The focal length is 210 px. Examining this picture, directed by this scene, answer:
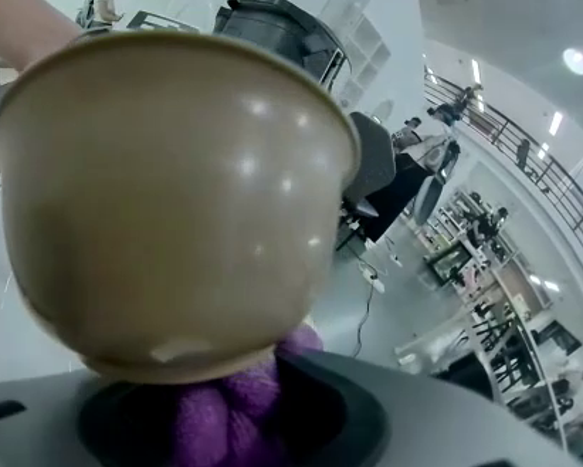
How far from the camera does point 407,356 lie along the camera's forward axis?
4.066ft

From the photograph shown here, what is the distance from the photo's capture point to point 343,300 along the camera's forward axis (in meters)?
1.215

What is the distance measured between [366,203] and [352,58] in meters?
1.659

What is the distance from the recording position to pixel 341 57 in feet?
2.870

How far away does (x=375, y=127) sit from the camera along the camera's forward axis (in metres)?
0.964

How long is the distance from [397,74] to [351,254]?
8.091ft

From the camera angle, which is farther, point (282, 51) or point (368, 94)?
point (368, 94)

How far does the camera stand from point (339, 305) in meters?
1.159

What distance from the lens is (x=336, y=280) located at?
51.79 inches

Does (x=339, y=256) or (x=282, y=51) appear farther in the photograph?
(x=339, y=256)

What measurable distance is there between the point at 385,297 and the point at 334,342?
0.797m

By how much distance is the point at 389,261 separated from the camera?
2150 millimetres

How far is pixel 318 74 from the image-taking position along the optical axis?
0.870 meters

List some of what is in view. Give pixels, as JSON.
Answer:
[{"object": "bowl", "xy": [170, 199]}, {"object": "bunched purple cloth", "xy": [231, 406]}]

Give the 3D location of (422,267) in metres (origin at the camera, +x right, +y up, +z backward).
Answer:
(1.860, -0.463, -2.920)

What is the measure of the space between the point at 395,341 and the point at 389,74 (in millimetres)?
2840

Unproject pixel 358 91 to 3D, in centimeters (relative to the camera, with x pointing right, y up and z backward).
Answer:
(83.1, 159.9, -223.1)
